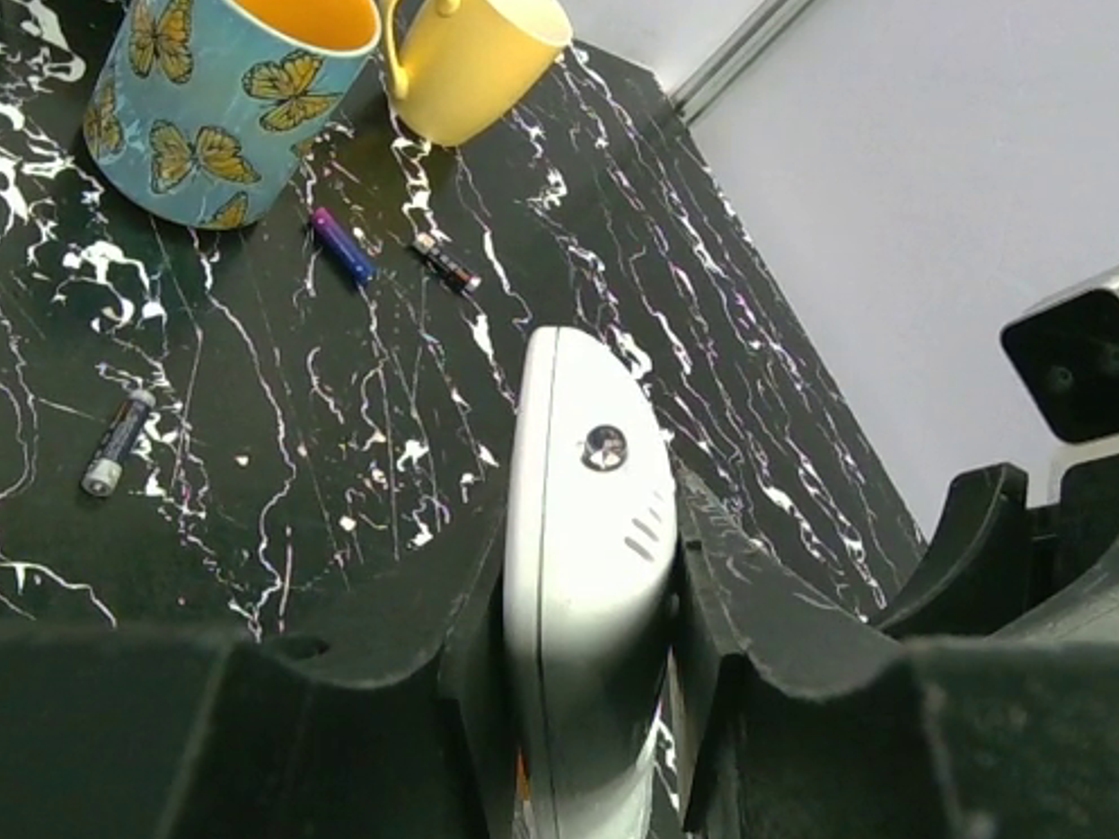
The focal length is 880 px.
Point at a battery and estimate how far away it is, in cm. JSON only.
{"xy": [100, 477], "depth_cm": 29.7}
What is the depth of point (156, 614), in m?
0.293
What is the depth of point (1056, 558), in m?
0.231
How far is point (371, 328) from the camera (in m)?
0.434
